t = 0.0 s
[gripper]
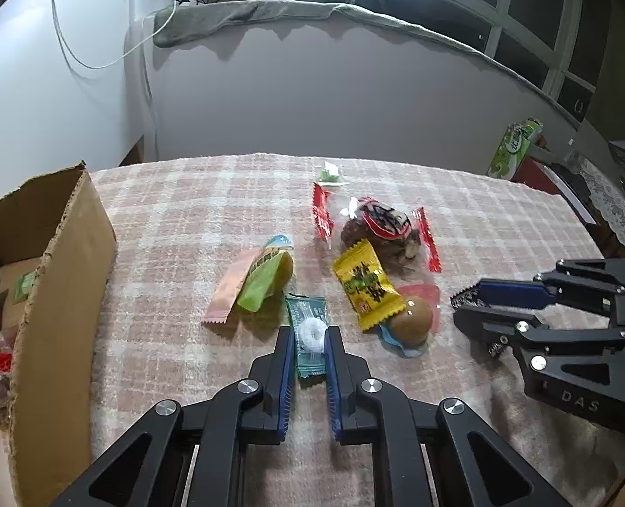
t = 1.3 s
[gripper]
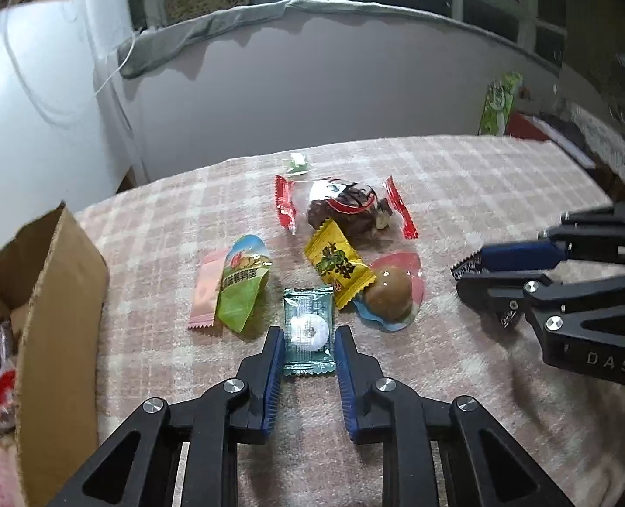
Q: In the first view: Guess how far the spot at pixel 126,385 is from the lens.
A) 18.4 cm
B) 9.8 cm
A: B
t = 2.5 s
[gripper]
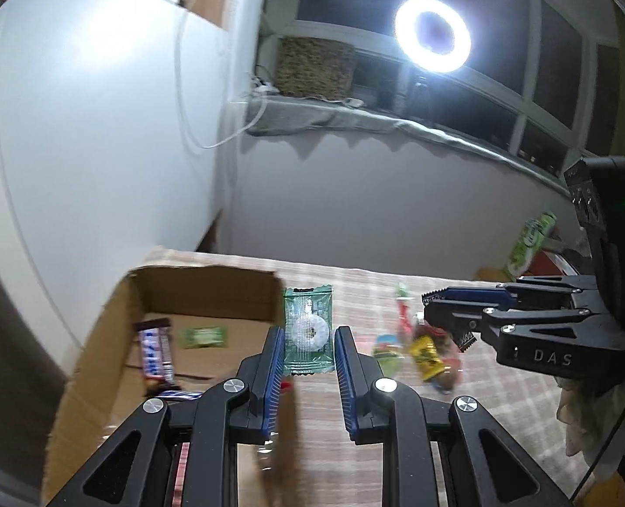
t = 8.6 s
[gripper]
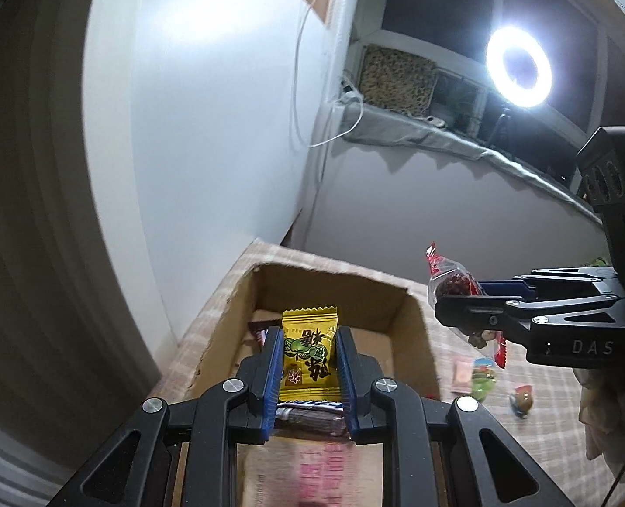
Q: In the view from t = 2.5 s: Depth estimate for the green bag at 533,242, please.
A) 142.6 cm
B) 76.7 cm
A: B
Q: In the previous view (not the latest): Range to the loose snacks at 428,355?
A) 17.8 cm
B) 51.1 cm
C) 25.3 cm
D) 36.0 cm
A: C
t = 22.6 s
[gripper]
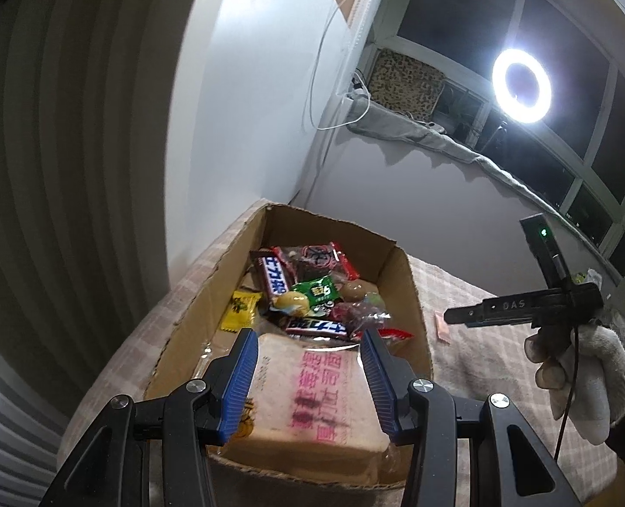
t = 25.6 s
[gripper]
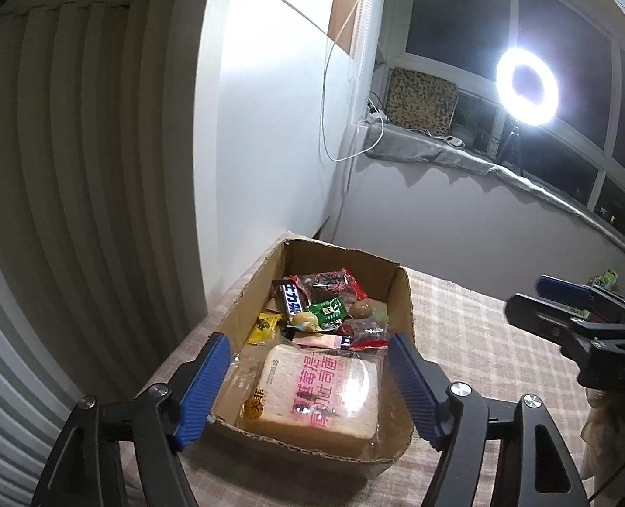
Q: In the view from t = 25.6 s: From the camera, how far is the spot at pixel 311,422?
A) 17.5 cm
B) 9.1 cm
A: A
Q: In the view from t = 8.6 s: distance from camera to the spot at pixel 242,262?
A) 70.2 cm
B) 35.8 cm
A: B
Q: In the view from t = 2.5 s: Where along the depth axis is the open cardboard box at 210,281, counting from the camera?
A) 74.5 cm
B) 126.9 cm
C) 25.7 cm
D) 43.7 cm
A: C
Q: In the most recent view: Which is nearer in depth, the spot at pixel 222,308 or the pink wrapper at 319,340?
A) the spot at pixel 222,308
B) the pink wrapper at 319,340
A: B
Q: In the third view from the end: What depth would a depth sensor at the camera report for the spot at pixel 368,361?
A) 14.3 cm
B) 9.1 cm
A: B
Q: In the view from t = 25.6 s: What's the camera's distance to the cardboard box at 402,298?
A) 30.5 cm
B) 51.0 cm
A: A
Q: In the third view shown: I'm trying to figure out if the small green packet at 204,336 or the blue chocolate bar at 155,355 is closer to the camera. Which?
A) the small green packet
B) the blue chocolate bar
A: B
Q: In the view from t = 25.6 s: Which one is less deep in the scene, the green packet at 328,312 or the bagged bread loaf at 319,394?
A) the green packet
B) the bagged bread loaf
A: B
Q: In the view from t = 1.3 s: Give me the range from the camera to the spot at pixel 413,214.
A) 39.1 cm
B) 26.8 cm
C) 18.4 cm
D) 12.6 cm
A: C
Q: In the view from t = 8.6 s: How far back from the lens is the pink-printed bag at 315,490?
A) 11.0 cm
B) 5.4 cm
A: A
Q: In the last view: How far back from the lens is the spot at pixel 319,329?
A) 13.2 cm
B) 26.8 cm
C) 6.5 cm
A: B
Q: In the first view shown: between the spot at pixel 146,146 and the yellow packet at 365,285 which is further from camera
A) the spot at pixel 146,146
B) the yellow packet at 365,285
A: A
